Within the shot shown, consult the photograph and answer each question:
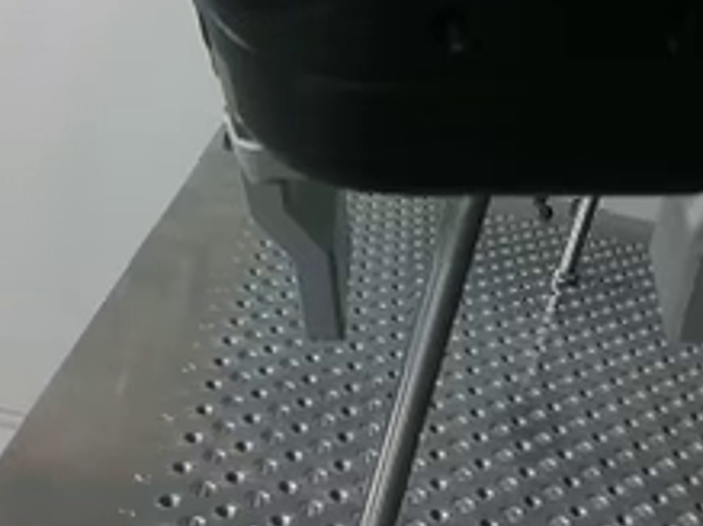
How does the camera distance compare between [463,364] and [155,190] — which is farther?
[155,190]

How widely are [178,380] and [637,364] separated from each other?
0.839ft

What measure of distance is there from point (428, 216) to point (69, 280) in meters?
0.789

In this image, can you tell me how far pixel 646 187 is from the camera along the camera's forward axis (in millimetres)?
89

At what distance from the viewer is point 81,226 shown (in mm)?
1299

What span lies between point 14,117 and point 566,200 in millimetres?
759

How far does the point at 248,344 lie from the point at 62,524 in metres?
0.147

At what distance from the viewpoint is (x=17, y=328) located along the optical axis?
136.9 cm

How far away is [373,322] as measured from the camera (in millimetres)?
516

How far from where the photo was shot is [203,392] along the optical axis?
42.4cm

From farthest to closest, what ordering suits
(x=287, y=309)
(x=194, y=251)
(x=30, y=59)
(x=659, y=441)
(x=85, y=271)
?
1. (x=85, y=271)
2. (x=30, y=59)
3. (x=194, y=251)
4. (x=287, y=309)
5. (x=659, y=441)

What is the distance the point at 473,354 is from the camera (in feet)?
1.655

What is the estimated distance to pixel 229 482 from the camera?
1.220 feet

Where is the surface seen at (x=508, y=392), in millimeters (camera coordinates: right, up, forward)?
(78, -64, 477)

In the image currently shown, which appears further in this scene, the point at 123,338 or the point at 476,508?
the point at 123,338

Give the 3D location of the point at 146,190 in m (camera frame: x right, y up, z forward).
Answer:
(-0.260, 0.092, 1.270)

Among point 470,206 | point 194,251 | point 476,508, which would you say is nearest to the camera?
point 470,206

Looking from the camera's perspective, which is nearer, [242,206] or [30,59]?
[242,206]

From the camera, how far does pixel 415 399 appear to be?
29.3 centimetres

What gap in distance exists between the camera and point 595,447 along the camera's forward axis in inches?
17.51

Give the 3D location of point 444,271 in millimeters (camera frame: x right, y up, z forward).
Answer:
(26, -2, 276)

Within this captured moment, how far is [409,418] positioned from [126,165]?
1.022m

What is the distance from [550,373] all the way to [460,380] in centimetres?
5.5
